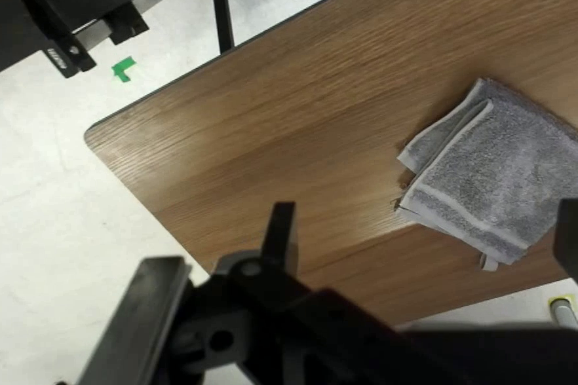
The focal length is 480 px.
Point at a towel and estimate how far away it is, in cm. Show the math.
Location: (503, 160)
Endpoints: (435, 228), (553, 116)
Apparent span = √((553 − 435)² + (228 − 116)²) = 163 px
True span ≈ 18.5 cm
Distance from the camera = focal length × true span ÷ apparent span = 480 × 18.5 ÷ 163 = 54.5 cm
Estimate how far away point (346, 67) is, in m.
0.483
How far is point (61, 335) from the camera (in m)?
2.076
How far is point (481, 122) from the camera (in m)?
0.479
